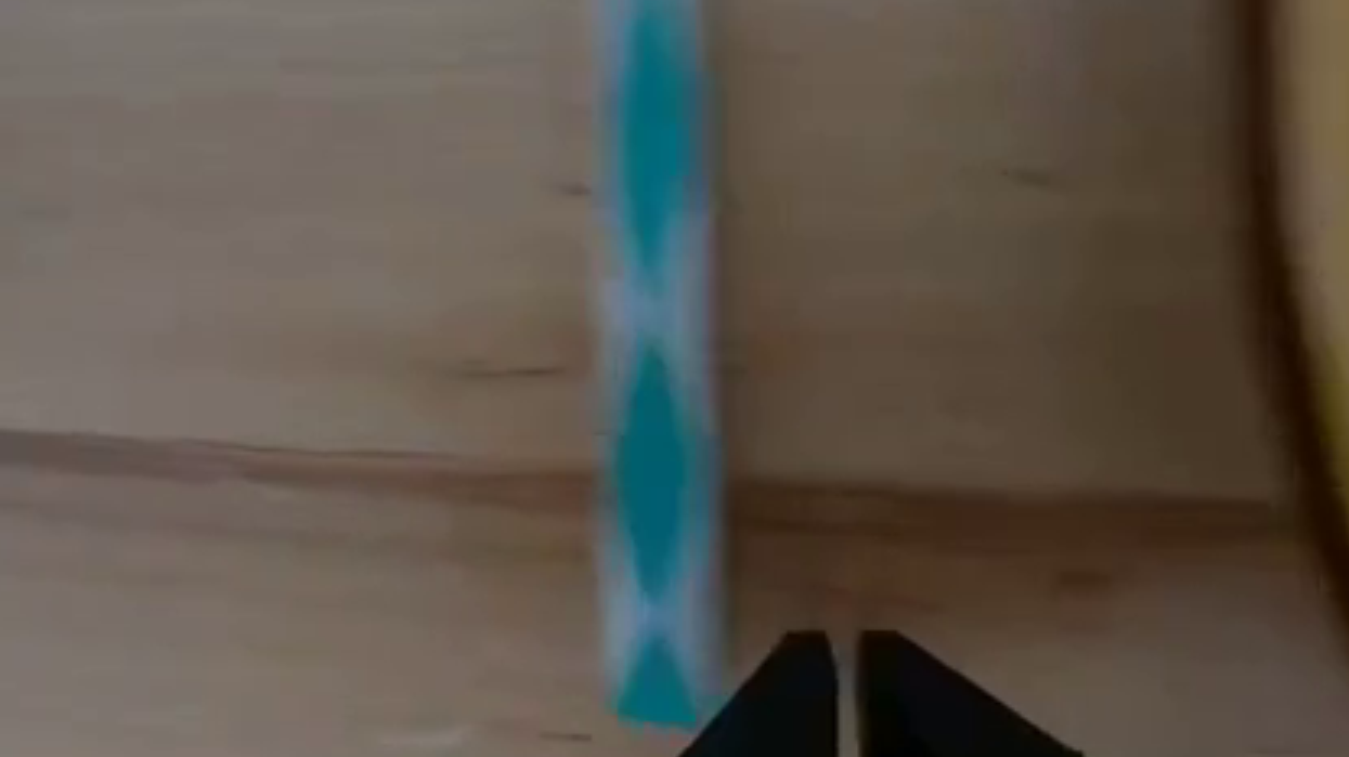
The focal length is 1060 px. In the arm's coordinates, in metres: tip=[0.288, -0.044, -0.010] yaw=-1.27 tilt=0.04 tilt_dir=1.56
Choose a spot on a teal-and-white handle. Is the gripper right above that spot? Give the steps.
Teal-and-white handle: pixel (654, 307)
Spot straight below the gripper: (848, 658)
Error right in the picture: about -0.020 m
Error up in the picture: about 0.039 m
Picture right, in the arm's axes = (cos(yaw), sin(yaw)) = (cos(-1.27), sin(-1.27)) = (0.296, -0.955)
Picture up, in the arm's axes = (-sin(yaw), cos(yaw)) = (0.955, 0.296)
Move = error right * picture right + error up * picture up = -0.020 * (0.296, -0.955) + 0.039 * (0.955, 0.296) = (0.031, 0.031) m
New position = tip + move = (0.288, -0.044) + (0.031, 0.031) = (0.319, -0.013) m
Distance to move = sqrt(0.031^2 + 0.031^2) = 0.044 m
Lined up (within 0.02 m)? 0.044 >= 0.02, so no
